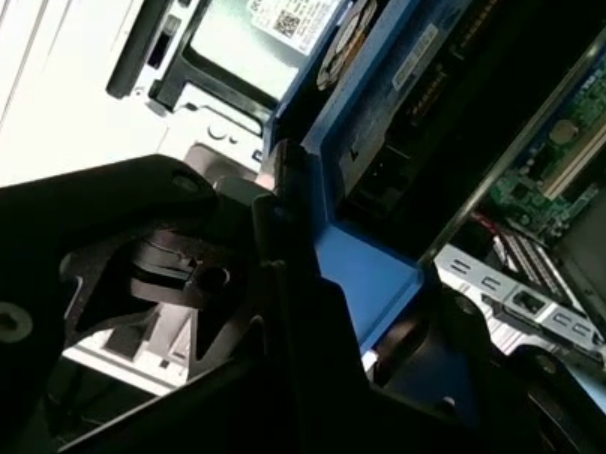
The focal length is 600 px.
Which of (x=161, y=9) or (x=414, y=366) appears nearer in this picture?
(x=414, y=366)

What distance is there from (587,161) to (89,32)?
38.8cm

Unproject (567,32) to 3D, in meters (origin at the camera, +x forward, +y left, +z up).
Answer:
(0.116, -0.052, 0.038)

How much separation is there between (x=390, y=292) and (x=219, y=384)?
0.203 feet

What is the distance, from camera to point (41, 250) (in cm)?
7.9

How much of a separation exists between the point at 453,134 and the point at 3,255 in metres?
0.091

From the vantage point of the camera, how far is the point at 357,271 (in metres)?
0.131

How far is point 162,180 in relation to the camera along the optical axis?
106mm

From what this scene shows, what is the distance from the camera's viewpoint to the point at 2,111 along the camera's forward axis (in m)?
0.469

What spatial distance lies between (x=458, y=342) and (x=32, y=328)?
2.97 inches

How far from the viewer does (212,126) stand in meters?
0.296

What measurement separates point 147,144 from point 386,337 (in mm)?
388

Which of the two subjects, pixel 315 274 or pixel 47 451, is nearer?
pixel 47 451

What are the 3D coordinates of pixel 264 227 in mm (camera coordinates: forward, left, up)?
(112, 7, 0)

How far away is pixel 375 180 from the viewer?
13.4cm

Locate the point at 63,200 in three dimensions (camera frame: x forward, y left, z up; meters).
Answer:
(0.090, 0.036, 0.004)

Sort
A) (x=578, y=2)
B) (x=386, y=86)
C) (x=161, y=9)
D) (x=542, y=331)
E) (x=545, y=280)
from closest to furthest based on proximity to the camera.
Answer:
(x=578, y=2), (x=386, y=86), (x=161, y=9), (x=542, y=331), (x=545, y=280)

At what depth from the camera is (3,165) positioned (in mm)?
491

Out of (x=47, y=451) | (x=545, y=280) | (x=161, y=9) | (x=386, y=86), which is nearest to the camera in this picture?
(x=47, y=451)

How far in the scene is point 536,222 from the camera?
492 mm

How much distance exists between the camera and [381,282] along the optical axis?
0.131 meters

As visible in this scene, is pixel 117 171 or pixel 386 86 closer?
pixel 117 171

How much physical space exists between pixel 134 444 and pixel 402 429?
0.117ft
